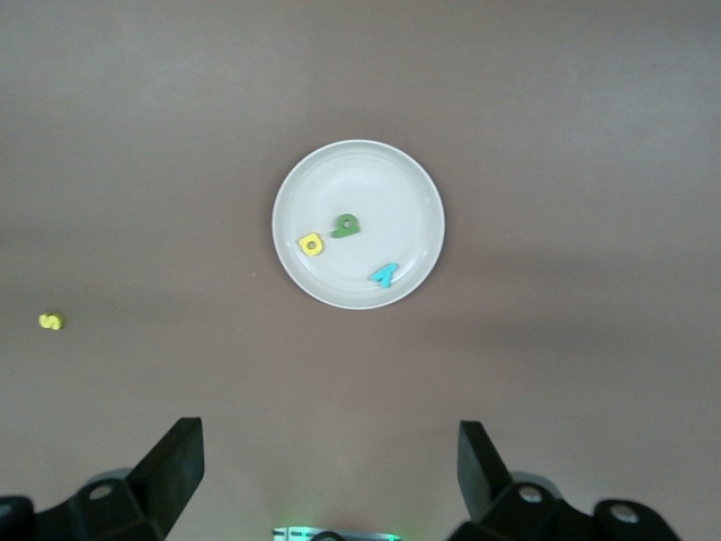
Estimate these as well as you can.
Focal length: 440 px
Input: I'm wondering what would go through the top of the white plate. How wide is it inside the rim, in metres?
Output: 0.188 m
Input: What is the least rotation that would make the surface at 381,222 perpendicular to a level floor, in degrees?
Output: 88°
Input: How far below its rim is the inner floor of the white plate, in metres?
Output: 0.017 m
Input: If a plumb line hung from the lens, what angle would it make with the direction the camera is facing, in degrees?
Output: 15°
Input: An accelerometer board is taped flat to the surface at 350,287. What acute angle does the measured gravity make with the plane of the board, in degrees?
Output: 71°
